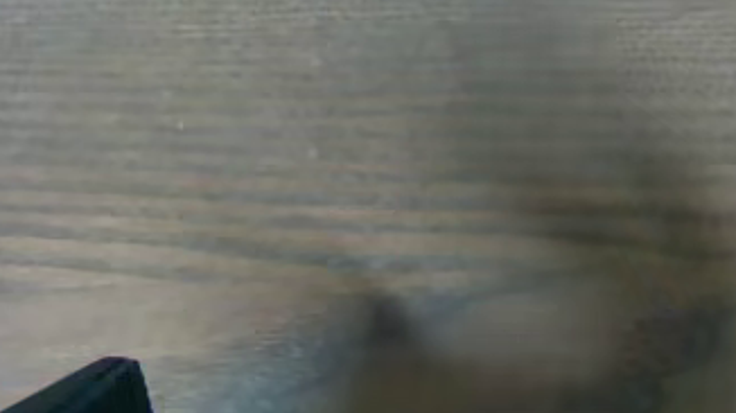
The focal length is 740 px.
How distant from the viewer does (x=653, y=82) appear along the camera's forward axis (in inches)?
7.76

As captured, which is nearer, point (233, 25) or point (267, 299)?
point (267, 299)

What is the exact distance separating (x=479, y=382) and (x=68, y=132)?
0.136 meters

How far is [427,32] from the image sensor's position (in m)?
0.216

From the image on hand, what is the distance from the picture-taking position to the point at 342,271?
19.1cm

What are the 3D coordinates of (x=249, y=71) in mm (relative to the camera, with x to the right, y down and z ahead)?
(-34, -40, 220)

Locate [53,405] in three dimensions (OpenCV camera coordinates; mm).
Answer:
(-33, 21, 86)

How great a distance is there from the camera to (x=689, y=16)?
204 millimetres

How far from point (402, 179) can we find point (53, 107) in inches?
4.17

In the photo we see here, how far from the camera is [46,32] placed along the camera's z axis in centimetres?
23.8

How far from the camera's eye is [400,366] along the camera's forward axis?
0.179 m

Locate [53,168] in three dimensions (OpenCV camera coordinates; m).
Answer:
(-0.086, -0.011, 0.217)

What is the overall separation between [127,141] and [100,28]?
4.3cm

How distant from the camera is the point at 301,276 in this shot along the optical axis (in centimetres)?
19.2

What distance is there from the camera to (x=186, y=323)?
19.3 centimetres

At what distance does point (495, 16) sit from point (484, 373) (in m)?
0.104

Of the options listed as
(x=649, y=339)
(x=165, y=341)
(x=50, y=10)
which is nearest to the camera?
(x=649, y=339)

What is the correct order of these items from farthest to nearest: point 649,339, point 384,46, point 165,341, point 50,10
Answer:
point 50,10 > point 384,46 > point 165,341 > point 649,339

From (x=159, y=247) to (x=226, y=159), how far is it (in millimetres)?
29

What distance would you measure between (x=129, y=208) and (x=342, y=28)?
78 millimetres

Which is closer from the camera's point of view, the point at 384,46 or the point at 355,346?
the point at 355,346

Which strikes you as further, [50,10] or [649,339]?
[50,10]

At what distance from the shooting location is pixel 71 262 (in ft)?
0.671
